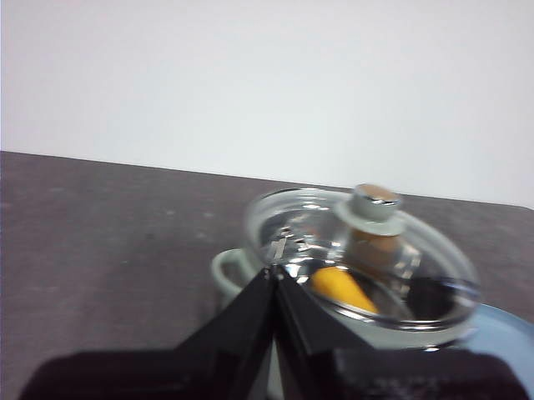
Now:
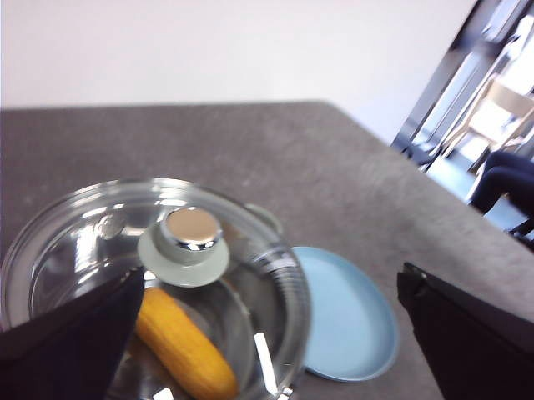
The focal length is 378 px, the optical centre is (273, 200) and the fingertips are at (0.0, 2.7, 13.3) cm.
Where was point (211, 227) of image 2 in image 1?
[394, 197]
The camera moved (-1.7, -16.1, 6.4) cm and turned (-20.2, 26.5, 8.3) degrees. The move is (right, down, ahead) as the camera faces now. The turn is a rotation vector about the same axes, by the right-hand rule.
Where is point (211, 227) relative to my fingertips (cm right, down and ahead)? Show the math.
Match in image 1: (394, 197)
Lens distortion: small
With the camera's turn undone = (394, 197) rotated by (20.2, -26.5, -8.3) degrees = (204, 53)
Disparity in y = 53 - 227 = -174 px
Pixels from centre = 53 - 200 = -147 px
Depth = (focal length × move down - pixels from centre × move ahead) / disparity = (378 × (-16.1) - (-147) × 6.4) / (-174) = (-6085.8 - (-940.8)) / (-174) = -5145 / (-174) = 29.6 cm
Right of the camera = (x - centre x) × depth / focal length = (211 - 273) × 29.6 / 378 = -4.9 cm
Down from the camera = (y - centre y) × depth / focal length = (227 - 200) × 29.6 / 378 = 2.1 cm
Offset = (right, down, depth) - fingertips = (-4.9, 2.1, 29.6) - (0.0, 2.7, 13.3) = (-4.9, -0.6, 16.3) cm
If I closed now, would that point be between the fingertips? no
